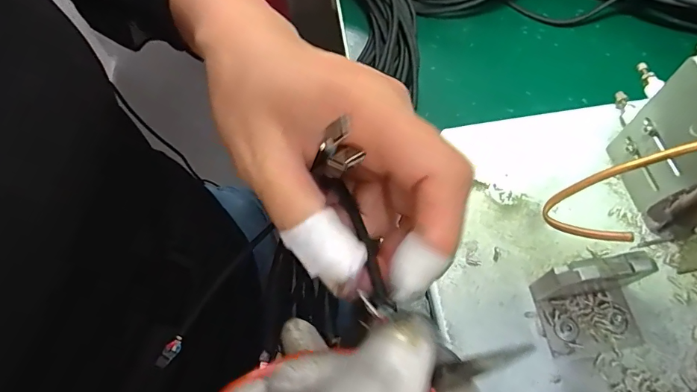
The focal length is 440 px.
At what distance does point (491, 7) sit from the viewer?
1.214 feet

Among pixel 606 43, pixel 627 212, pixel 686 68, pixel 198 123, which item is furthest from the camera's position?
pixel 198 123

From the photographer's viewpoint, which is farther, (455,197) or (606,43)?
(606,43)

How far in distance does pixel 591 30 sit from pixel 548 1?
47 mm

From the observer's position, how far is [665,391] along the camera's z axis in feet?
0.740

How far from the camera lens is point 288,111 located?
158mm

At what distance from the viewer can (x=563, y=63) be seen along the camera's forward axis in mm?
342

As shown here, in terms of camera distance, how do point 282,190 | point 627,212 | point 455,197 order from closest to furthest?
point 455,197 → point 282,190 → point 627,212

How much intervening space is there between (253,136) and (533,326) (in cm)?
18.5

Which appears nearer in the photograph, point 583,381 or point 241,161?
point 241,161

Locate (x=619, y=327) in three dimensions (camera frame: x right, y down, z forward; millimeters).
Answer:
(146, 71, 236)

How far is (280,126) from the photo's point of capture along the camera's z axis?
16.1 cm

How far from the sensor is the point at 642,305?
0.246m

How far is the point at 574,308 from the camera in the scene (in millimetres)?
242

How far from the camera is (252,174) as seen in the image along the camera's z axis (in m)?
0.162

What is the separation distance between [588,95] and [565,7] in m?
0.109

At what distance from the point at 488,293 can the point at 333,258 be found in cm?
13.8

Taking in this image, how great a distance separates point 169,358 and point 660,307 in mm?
290

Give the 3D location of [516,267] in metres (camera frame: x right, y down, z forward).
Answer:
(0.098, 0.042, 0.256)

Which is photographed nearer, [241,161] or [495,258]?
[241,161]

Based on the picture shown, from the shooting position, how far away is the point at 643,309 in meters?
0.245

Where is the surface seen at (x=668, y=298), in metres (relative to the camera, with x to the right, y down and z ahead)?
(0.181, 0.058, 0.247)
